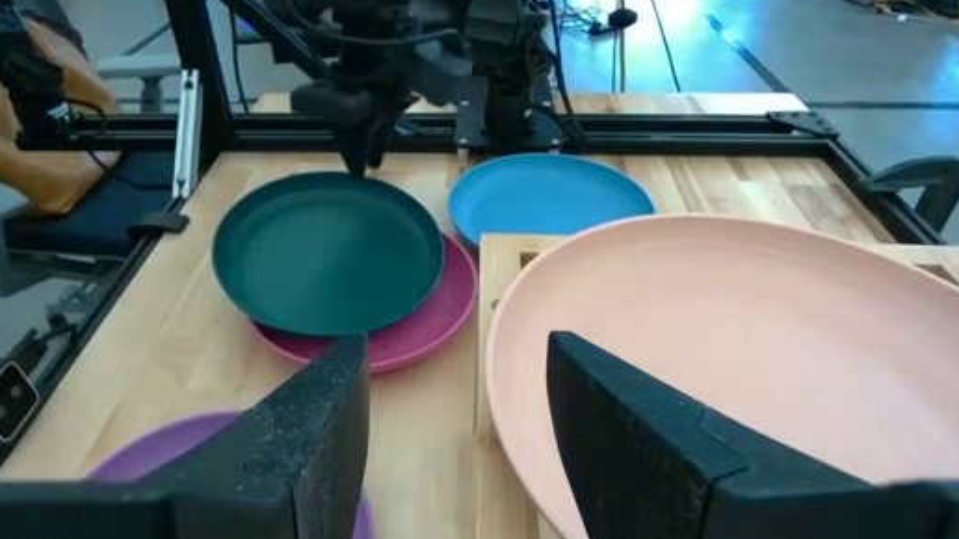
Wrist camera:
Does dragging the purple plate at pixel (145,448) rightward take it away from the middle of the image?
No
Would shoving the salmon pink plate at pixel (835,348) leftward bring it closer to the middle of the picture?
Yes
